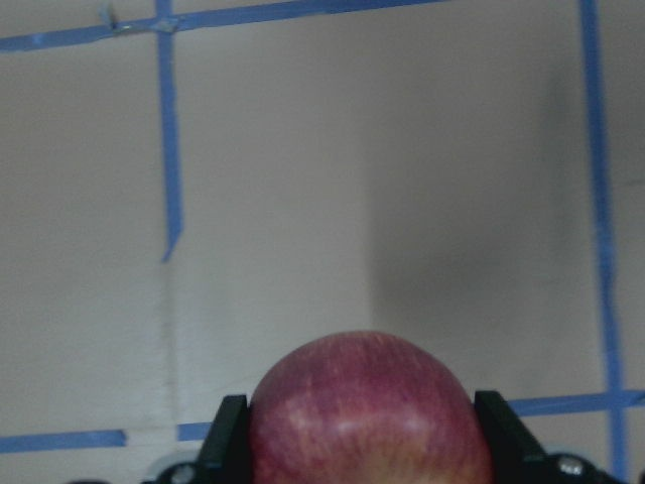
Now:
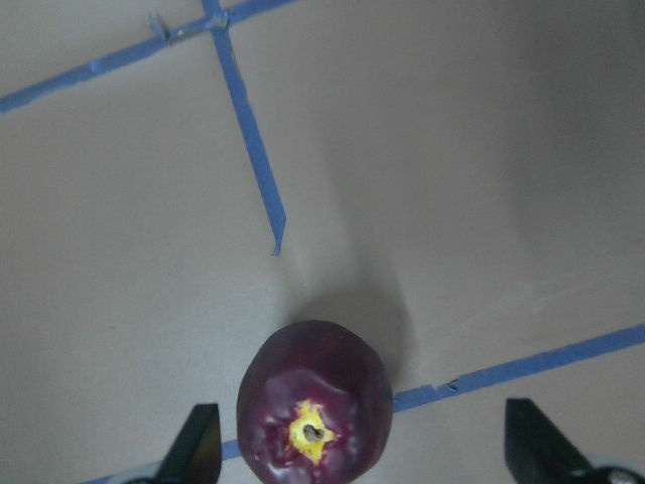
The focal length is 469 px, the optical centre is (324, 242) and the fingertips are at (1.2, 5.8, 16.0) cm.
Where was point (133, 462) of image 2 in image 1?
out of view
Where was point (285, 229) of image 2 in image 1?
[179, 238]
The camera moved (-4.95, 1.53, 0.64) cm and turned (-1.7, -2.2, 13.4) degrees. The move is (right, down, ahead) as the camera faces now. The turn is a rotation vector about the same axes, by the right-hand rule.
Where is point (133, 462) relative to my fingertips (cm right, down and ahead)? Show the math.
Same point in image 1: out of view, so can't triangulate
Depth ≈ 28.0 cm
Right of the camera = (x - centre x) * depth / focal length = (133 - 324) * 28.0 / 469 = -11.4 cm
Down from the camera = (y - centre y) * depth / focal length = (462 - 242) * 28.0 / 469 = 13.1 cm
From the fingertips = (right, down, depth) - fingertips = (-11.4, 13.1, 28.0) - (1.2, 5.8, 16.0) = (-12.6, 7.3, 12.0) cm
If I closed now, would that point be between the fingertips? no
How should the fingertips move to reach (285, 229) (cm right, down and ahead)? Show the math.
Same point in image 1: (179, 238)
Lens distortion: small
With the camera's turn undone = (179, 238) rotated by (1.7, 2.2, -13.4) degrees = (200, 256)
Parallax in x = 200 - 285 = -85 px
Pixels from centre = 200 - 324 = -124 px
Depth = (focal length * move right - pixels from centre * move ahead) / parallax = (469 * (-4.95) - (-124) * 0.64) / (-85) = (-2321.55 - (-79.36)) / (-85) = -2242.19 / (-85) = 26.4 cm
Right of the camera = (x - centre x) * depth / focal length = (285 - 324) * 26.4 / 469 = -2.2 cm
Down from the camera = (y - centre y) * depth / focal length = (229 - 242) * 26.4 / 469 = -0.7 cm
From the fingertips = (right, down, depth) - fingertips = (-2.2, -0.7, 26.4) - (1.2, 5.8, 16.0) = (-3.4, -6.5, 10.4) cm
If I closed now, would that point be between the fingertips? no
